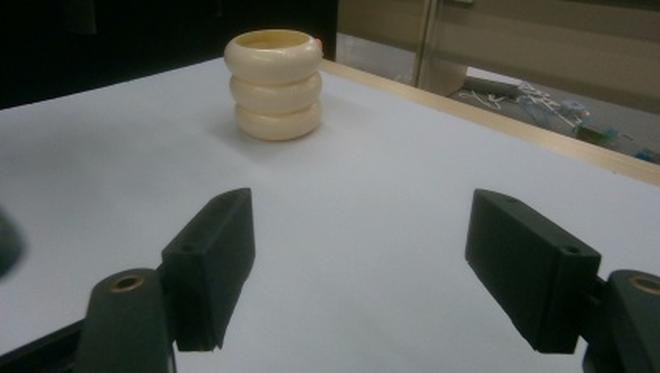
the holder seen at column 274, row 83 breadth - 9.6 cm
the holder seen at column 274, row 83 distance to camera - 33.6 cm
